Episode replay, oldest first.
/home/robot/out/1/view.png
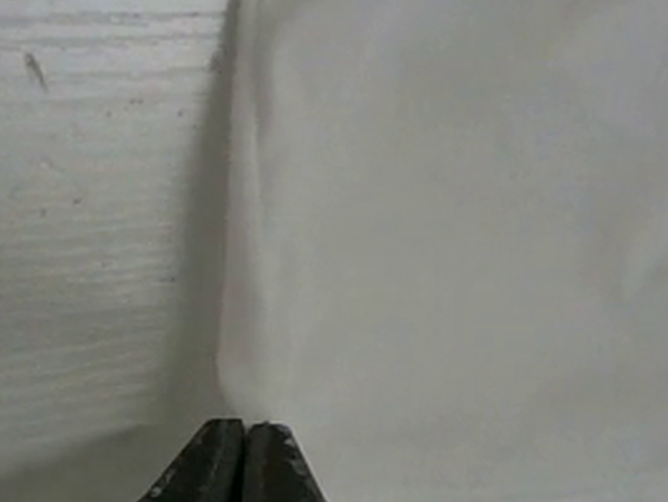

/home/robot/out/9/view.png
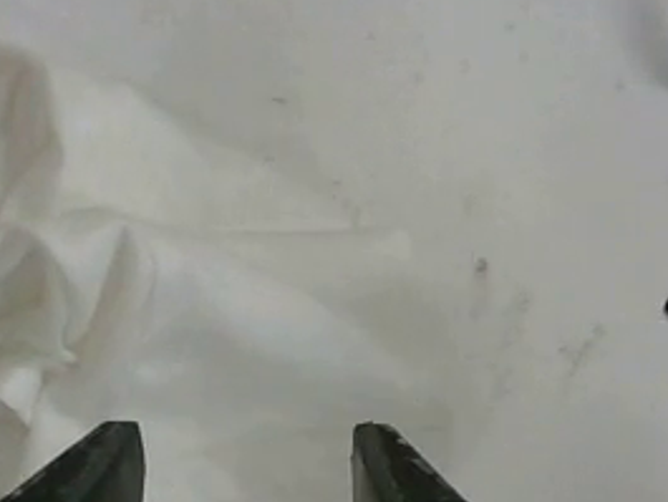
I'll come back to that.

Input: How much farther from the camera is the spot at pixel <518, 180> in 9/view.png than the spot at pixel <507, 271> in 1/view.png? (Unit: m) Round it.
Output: 0.22m
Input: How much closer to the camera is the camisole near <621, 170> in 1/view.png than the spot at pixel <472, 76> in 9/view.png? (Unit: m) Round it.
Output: 0.19m
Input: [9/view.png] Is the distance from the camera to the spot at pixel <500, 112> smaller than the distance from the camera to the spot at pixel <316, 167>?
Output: No
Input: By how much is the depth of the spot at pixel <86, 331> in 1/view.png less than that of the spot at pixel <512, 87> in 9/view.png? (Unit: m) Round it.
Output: 0.26m
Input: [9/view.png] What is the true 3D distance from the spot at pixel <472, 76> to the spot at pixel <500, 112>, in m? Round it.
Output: 0.02m
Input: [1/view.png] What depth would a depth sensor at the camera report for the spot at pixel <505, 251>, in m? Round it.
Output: 0.20m
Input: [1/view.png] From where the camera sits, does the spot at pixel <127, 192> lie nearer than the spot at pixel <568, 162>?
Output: Yes
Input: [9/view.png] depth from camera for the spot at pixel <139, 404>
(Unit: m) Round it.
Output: 0.21m
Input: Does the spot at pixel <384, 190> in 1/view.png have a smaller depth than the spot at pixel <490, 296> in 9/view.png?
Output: Yes
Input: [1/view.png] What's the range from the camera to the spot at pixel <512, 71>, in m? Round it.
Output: 0.19m
